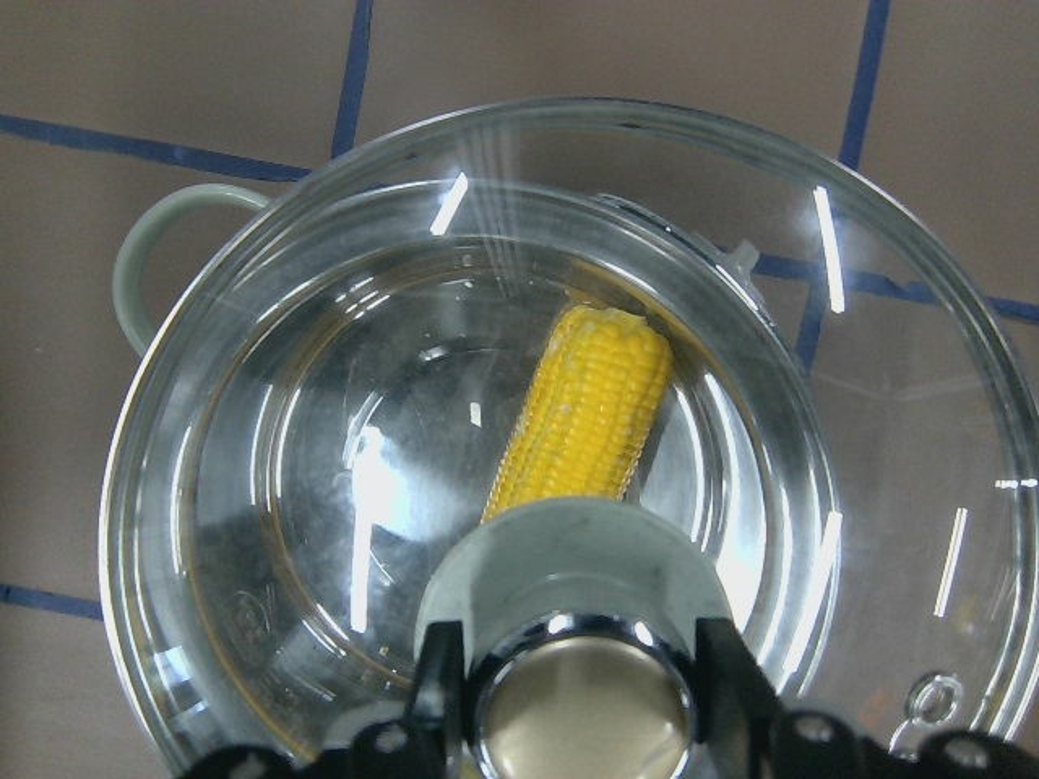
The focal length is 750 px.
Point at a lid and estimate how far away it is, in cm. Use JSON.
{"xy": [322, 404], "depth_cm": 29.4}
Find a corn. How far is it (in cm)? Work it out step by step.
Pixel: (604, 369)
Opposite edges: (524, 405), (640, 449)
Apparent size = sqrt((640 - 524)**2 + (449 - 405)**2) = 124 px
Real size ~ 4.7 cm
Distance = focal length * real size / apparent size = 750 * 4.7 / 124 = 28.4 cm
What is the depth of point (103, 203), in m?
0.370
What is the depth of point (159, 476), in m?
0.216
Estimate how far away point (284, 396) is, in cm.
27.1
